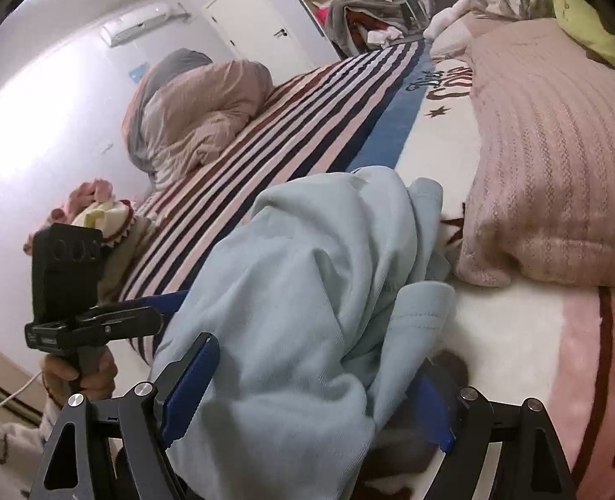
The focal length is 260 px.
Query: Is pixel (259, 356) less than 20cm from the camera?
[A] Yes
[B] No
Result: A
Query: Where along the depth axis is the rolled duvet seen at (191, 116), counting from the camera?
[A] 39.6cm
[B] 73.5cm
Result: B
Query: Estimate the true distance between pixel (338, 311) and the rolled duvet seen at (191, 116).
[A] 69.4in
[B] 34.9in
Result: B
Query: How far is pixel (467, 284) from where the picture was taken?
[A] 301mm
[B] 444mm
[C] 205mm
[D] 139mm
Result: D
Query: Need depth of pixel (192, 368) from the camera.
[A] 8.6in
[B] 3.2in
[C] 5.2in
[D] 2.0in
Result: B
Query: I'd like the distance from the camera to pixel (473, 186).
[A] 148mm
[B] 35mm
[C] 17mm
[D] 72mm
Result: A
